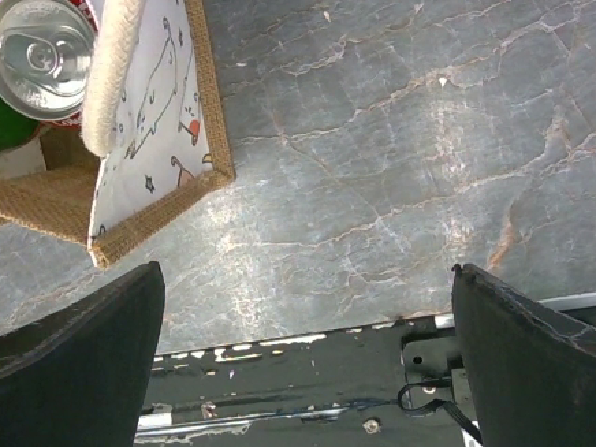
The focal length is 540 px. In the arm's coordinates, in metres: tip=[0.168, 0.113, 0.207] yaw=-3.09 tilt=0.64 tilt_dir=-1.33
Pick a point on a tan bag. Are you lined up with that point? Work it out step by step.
Tan bag: at (49, 201)
Going straight down, the gripper lands at: (351, 168)
Offset right in the picture ≈ -0.119 m
Offset up in the picture ≈ 0.005 m, after correcting for the viewing angle (in raw pixels, the point is below the landing spot)
Picture right, in the arm's axes = (cos(yaw), sin(yaw)) = (cos(-3.09), sin(-3.09)) = (-0.999, -0.052)
Picture up, in the arm's axes = (-sin(yaw), cos(yaw)) = (0.052, -0.999)
Move = offset right * picture right + offset up * picture up = -0.119 * (-0.999, -0.052) + 0.005 * (0.052, -0.999) = (0.119, 0.001) m
Target = tip + move = (0.168, 0.113) + (0.119, 0.001) = (0.287, 0.114) m
Length of the move = sqrt(0.119^2 + 0.001^2) = 0.119 m
Lined up (within 0.02 m)? 0.119 >= 0.02, so no
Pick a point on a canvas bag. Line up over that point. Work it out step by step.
Canvas bag: at (163, 160)
Going straight down, the gripper lands at: (351, 168)
Offset right in the picture ≈ -0.095 m
Offset up in the picture ≈ 0.014 m
Picture right, in the arm's axes = (cos(yaw), sin(yaw)) = (cos(-3.09), sin(-3.09)) = (-0.999, -0.052)
Picture up, in the arm's axes = (-sin(yaw), cos(yaw)) = (0.052, -0.999)
Move = offset right * picture right + offset up * picture up = -0.095 * (-0.999, -0.052) + 0.014 * (0.052, -0.999) = (0.096, -0.009) m
Target = tip + move = (0.168, 0.113) + (0.096, -0.009) = (0.264, 0.104) m
Length of the move = sqrt(0.096^2 + (-0.009)^2) = 0.096 m
Lined up to begin with (within 0.02 m)? 0.096 >= 0.02, so no
